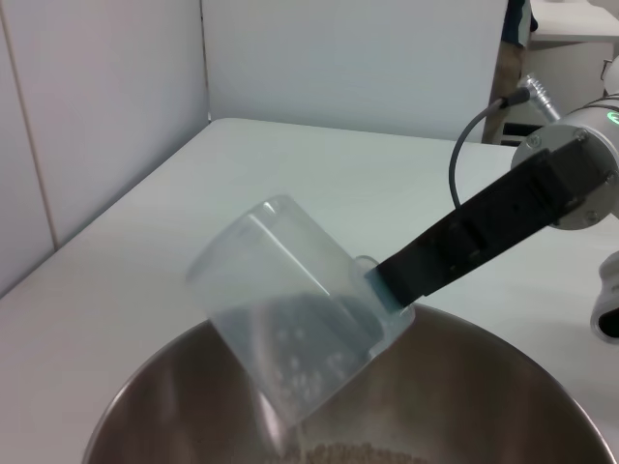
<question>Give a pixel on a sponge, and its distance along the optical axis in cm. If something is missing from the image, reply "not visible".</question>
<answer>not visible</answer>
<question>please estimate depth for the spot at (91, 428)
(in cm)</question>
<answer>37.3 cm</answer>
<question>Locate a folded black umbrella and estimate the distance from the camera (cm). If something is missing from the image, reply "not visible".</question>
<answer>not visible</answer>
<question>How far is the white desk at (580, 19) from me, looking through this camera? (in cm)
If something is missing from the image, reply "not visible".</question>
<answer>158.7 cm</answer>
